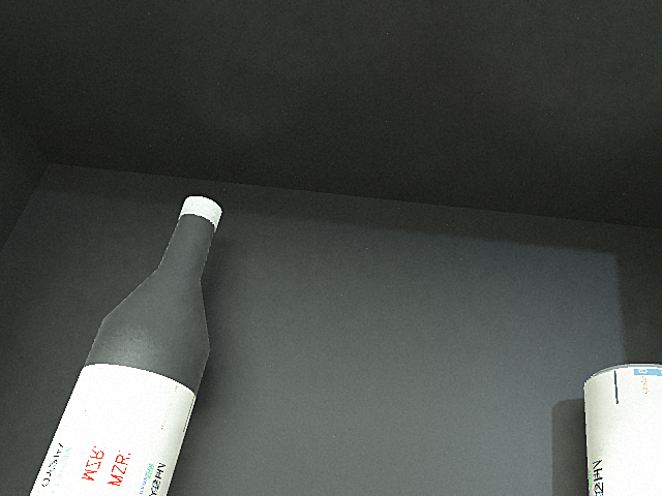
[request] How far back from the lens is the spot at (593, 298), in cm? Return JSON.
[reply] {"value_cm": 47.1}
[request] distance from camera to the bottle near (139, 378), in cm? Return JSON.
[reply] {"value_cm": 38.5}
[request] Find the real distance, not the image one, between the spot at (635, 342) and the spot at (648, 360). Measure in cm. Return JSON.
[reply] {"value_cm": 1.6}
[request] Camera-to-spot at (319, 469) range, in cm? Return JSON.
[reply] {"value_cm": 41.8}
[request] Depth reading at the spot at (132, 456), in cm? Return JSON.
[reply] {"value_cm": 36.6}
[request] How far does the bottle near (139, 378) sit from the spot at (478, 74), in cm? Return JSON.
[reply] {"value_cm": 29.5}
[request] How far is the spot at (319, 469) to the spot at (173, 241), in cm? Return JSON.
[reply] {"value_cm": 19.9}
